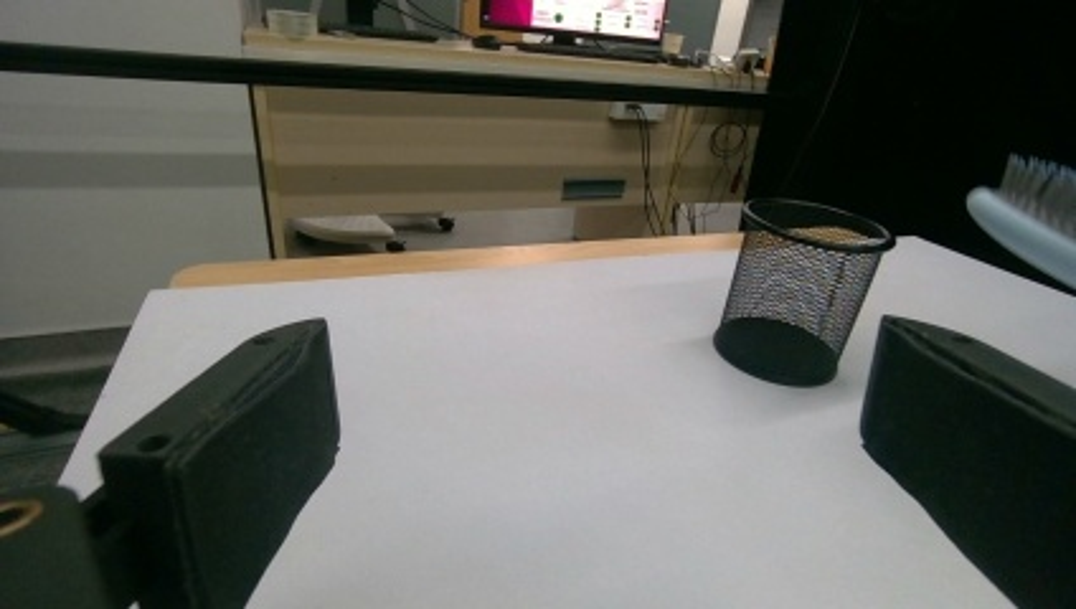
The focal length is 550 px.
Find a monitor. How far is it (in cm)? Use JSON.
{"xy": [579, 24], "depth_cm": 172.5}
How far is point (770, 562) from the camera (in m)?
0.226
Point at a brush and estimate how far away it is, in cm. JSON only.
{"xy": [1026, 211], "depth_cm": 28.6}
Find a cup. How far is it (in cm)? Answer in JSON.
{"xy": [813, 247], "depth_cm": 30.8}
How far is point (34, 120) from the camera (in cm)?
108.2
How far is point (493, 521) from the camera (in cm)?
23.1
